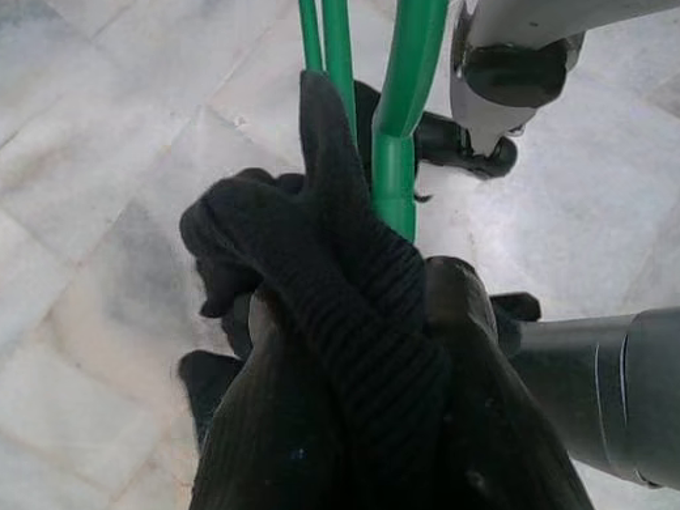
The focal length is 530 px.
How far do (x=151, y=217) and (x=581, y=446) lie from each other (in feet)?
2.061

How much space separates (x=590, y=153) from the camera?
755 mm

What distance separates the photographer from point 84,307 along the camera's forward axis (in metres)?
0.730

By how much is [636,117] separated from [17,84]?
34.69 inches

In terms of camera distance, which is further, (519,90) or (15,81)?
(15,81)

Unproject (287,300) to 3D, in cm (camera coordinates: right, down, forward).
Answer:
(-0.7, 0.6, 6.8)

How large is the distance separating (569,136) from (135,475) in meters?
0.779

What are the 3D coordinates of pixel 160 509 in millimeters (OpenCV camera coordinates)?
(-258, 365, 727)

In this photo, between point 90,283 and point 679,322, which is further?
point 90,283

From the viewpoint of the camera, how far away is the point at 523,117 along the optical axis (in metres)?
0.472

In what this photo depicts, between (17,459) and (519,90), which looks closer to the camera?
(519,90)

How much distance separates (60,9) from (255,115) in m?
0.320

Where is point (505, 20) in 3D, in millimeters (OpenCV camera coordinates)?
(113, -161, 369)

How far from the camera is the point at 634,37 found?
2.518ft

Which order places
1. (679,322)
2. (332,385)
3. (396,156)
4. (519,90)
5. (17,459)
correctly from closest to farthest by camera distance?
(332,385)
(396,156)
(679,322)
(519,90)
(17,459)

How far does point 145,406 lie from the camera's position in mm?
728

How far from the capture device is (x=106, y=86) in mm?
742

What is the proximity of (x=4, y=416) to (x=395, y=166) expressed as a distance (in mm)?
831

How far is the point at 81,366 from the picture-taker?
727 mm

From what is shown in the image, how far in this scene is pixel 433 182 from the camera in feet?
2.400

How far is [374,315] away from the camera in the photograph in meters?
0.063

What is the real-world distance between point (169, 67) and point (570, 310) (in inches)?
26.11

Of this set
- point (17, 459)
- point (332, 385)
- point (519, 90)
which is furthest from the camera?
point (17, 459)
